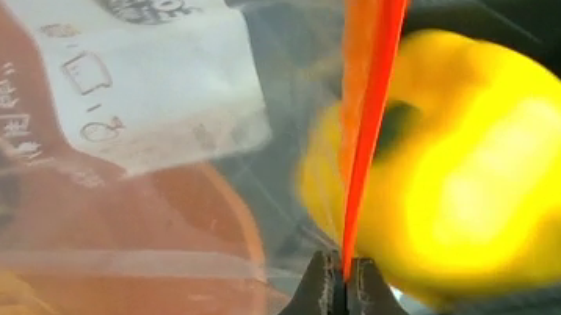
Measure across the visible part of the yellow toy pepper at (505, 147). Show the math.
Actual size ≈ 6.1 cm
Endpoints: (471, 296), (527, 58)
Size in pixels = √((527 - 471)² + (296 - 58)²) = 244 px
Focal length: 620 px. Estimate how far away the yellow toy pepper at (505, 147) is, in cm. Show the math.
Depth = focal length × actual size / size in pixels = 620 × 6.1 / 244 = 15.5 cm
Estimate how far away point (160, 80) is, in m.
0.163
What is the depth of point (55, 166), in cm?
17.2
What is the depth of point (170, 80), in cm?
16.3
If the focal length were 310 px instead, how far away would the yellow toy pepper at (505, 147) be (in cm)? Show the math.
Depth = focal length × actual size / size in pixels = 310 × 6.1 / 244 = 7.8 cm
